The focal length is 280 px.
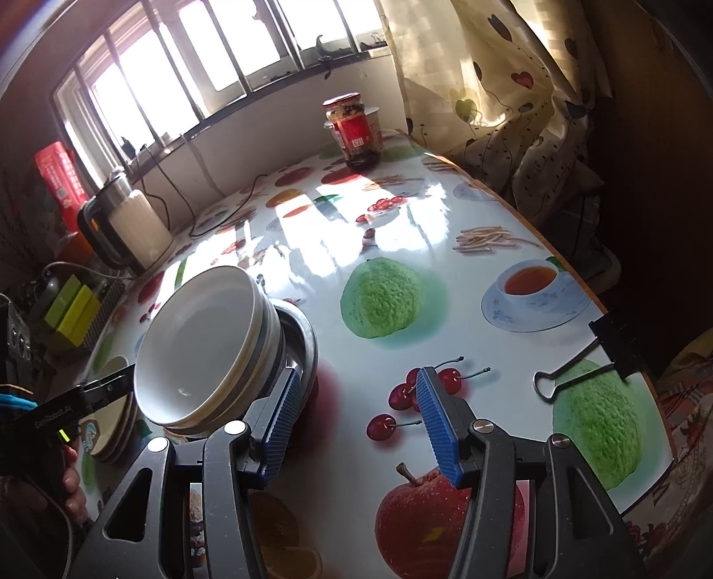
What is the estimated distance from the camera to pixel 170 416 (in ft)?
0.393

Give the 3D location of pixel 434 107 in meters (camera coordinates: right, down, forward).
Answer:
(0.162, -0.404, 0.444)

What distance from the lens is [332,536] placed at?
11.8 centimetres

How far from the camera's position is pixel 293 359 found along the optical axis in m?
0.171

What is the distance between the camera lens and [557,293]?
17.2 cm

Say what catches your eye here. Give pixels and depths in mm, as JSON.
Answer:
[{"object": "metal dish", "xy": [303, 342], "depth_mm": 176}]

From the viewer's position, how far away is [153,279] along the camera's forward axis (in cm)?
46.2

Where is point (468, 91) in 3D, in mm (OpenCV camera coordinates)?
(205, -385, 360)

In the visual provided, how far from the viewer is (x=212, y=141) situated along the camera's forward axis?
54.1cm

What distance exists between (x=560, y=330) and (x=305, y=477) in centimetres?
20.1

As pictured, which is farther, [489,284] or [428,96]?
[428,96]

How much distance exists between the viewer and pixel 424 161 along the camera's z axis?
0.385 metres

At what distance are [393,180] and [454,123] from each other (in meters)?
0.237

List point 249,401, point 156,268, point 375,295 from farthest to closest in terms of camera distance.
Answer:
1. point 156,268
2. point 375,295
3. point 249,401

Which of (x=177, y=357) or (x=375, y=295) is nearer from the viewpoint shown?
(x=177, y=357)

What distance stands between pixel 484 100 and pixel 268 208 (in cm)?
46.2

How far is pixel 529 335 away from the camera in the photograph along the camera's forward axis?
0.531 ft

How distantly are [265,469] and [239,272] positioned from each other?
0.126m
